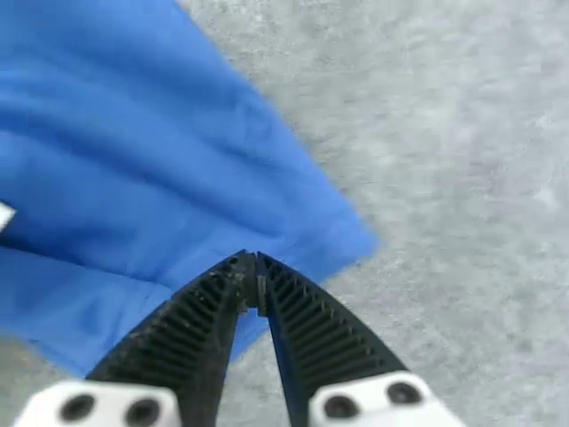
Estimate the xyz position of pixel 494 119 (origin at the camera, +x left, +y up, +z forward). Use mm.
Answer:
(-105, 43, 199)

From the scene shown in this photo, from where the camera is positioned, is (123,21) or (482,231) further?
(482,231)

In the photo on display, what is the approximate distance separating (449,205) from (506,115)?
2.02 inches

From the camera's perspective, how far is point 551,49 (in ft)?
0.642

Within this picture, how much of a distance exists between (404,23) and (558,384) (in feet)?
0.733

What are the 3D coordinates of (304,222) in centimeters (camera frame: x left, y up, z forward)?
(-1.2, -0.7, 18.9)

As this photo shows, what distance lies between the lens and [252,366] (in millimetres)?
207

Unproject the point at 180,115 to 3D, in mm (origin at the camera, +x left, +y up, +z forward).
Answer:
(43, 40, 174)

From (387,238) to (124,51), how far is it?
146 millimetres

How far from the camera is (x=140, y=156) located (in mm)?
171

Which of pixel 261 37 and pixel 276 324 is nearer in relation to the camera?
pixel 276 324

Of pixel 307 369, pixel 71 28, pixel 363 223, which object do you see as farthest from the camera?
pixel 363 223

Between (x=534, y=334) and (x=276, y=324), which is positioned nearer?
(x=276, y=324)

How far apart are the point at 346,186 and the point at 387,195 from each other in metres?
0.022

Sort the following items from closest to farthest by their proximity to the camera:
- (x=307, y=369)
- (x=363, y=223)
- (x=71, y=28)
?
(x=307, y=369) → (x=71, y=28) → (x=363, y=223)

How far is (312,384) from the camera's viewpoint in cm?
8.3

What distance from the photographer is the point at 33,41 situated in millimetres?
160

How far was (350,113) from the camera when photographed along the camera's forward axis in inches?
7.41

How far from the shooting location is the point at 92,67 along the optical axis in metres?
0.165

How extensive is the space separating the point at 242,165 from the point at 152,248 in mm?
54

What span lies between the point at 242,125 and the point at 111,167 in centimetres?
5.8

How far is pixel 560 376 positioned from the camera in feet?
0.775

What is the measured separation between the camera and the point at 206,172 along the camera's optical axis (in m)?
0.178
